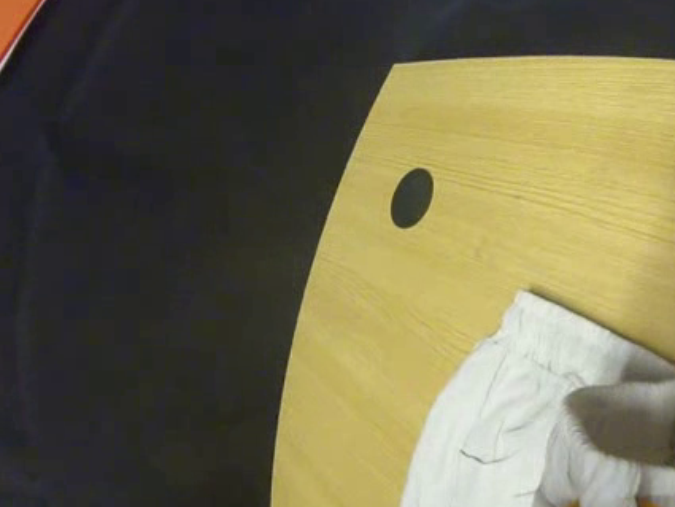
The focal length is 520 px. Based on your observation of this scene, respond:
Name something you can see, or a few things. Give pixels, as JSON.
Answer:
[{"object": "gathered waist", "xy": [661, 423]}]

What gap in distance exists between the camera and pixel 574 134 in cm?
29.5

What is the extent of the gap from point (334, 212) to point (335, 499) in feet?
1.010

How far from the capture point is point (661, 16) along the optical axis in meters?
0.442

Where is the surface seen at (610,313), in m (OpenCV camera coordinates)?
(0.143, 0.036, 0.238)

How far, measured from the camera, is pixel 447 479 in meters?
0.301

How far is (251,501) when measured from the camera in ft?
1.725

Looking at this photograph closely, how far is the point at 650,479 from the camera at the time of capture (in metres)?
0.113

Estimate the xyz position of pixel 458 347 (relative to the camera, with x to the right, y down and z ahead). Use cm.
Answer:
(7.9, 7.1, 32.7)

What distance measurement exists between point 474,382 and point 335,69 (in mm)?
357

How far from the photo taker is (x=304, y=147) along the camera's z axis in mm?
488

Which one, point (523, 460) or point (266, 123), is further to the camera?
point (266, 123)

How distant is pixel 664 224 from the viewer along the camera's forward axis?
0.224m

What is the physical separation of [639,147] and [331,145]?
31.7 centimetres

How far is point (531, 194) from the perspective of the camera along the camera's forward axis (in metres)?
0.310

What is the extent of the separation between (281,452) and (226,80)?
1.351 ft

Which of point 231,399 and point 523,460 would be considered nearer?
point 523,460

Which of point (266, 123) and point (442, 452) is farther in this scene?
point (266, 123)
